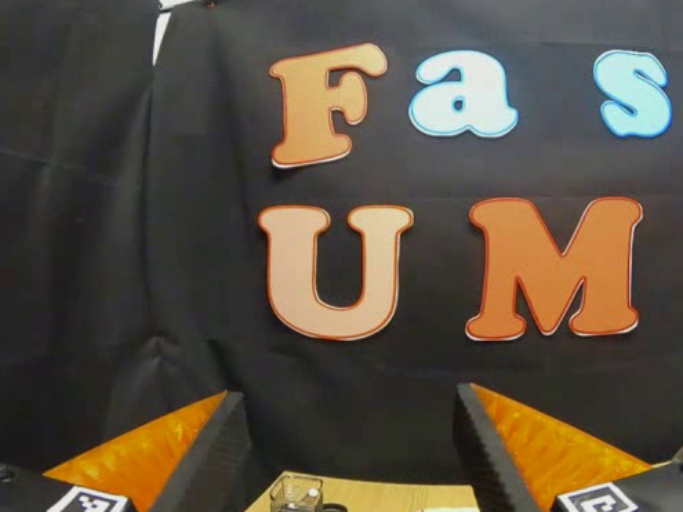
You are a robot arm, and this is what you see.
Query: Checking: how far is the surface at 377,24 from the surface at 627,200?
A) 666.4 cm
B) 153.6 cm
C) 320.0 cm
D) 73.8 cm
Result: D
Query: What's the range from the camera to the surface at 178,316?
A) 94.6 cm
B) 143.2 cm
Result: A
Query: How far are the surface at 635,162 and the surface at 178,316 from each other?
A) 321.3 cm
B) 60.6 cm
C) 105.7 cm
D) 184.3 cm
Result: C
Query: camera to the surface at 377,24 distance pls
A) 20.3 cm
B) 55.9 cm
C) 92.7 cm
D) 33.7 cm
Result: C
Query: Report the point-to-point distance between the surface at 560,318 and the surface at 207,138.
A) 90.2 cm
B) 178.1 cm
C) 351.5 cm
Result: A
